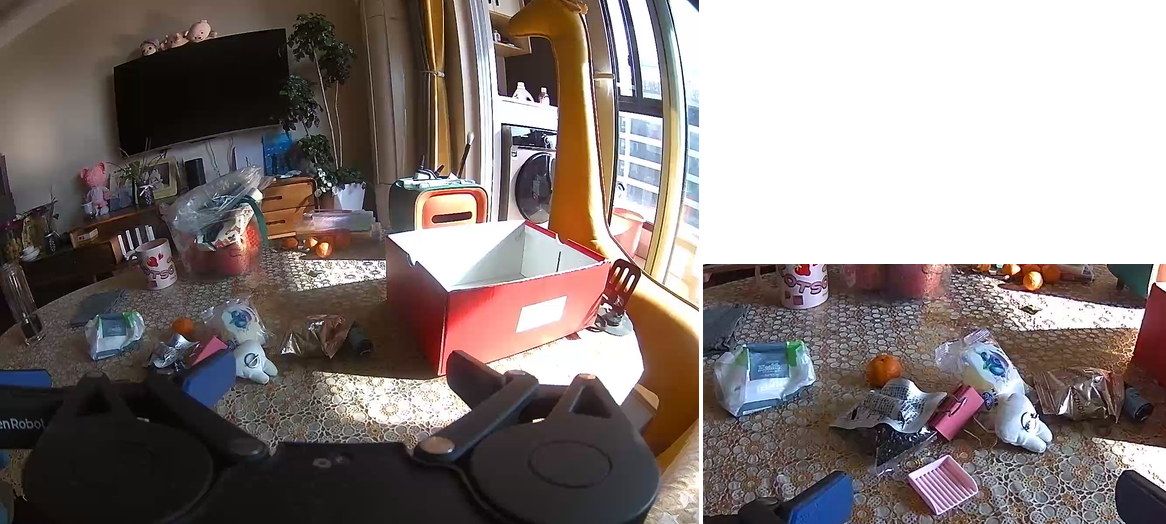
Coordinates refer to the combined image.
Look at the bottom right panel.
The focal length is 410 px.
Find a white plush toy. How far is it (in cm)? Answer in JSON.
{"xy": [1017, 414], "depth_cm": 36.2}
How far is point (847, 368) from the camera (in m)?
0.46
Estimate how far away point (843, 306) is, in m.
0.58
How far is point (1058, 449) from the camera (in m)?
0.38
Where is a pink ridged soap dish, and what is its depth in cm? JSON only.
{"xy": [942, 484], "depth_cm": 32.8}
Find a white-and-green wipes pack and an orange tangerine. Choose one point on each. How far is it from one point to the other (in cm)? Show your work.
White-and-green wipes pack: at (764, 377), depth ≈ 38.1 cm
Orange tangerine: at (883, 369), depth ≈ 41.8 cm
Gap in the image plane ≈ 12.2 cm
Depth gap = 41.8 − 38.1 = 3.7 cm
Straight-line distance = √(gap in the image plane² + depth gap²) = √(12.2² + 3.7²) = 12.7 cm
